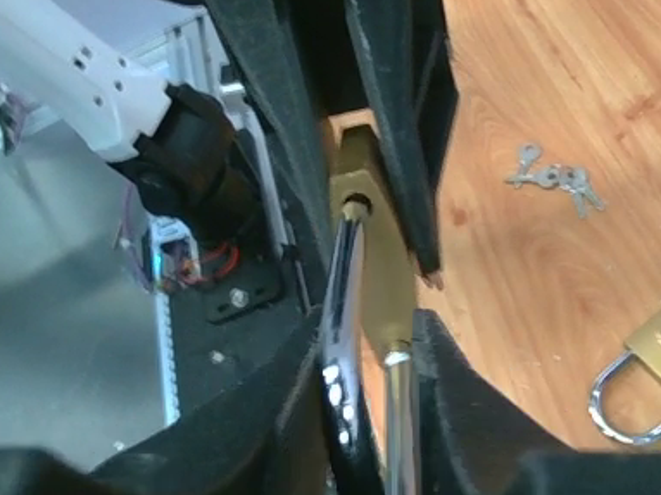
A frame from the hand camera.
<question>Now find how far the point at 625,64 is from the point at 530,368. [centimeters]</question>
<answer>27.4</answer>
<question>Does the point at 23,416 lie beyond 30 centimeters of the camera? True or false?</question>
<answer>true</answer>
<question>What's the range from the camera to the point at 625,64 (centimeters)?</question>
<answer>59.1</answer>
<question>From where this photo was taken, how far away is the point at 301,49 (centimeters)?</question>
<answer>20.2</answer>
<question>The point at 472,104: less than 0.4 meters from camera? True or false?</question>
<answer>false</answer>
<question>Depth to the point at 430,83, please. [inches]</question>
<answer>8.6</answer>
